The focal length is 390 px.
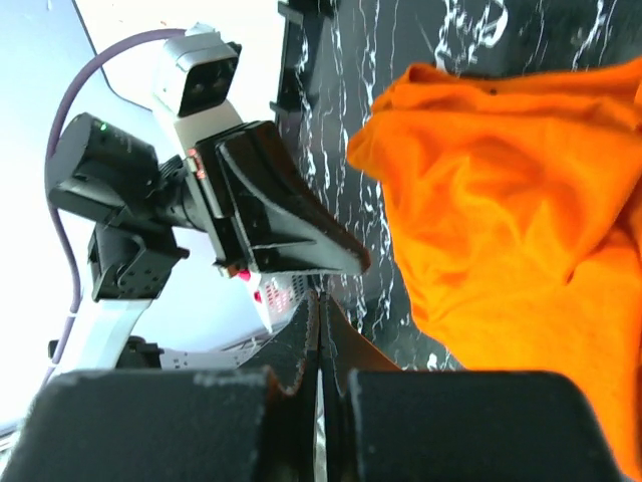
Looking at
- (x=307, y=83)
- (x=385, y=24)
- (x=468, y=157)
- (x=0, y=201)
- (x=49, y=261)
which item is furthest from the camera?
(x=49, y=261)

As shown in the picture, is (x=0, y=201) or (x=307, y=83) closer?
(x=307, y=83)

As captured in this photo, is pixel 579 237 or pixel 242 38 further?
pixel 242 38

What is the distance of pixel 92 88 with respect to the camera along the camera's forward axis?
2.115 ft

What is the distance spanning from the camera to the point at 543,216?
0.555 feet

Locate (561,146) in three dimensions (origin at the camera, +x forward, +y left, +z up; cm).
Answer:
(17.1, -10.4, 4.4)

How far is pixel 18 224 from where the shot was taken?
0.682 metres

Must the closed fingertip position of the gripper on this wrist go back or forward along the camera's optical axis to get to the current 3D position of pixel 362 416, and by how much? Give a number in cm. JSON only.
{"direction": "back", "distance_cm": 11.4}

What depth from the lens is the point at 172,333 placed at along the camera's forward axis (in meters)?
0.961

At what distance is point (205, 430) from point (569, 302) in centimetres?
21.3

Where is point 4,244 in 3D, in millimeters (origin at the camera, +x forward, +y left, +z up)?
(685, 566, 1)

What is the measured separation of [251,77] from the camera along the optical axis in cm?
53.5

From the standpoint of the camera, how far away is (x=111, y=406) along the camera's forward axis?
3.2cm

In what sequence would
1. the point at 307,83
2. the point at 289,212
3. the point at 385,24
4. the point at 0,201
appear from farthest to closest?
the point at 0,201 > the point at 307,83 > the point at 385,24 > the point at 289,212

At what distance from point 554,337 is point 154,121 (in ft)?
2.366

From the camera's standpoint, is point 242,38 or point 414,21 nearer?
point 414,21

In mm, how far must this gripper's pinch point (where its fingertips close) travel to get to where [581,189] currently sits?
117

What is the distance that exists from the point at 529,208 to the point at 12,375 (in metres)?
1.012

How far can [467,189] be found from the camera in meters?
0.205

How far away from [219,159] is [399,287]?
0.245m

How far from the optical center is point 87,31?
1.848 ft

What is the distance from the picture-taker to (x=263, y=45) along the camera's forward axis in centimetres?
47.8

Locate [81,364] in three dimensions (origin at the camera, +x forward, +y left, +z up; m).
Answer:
(0.412, 0.258, -0.126)

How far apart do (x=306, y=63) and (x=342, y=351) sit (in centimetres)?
45.3

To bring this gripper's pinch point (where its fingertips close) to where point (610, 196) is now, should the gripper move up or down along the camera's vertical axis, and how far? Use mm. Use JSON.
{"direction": "up", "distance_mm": 38}

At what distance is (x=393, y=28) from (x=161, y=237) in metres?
0.256

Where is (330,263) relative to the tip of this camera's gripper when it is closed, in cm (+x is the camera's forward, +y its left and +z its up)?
(11.6, -0.6, 0.7)
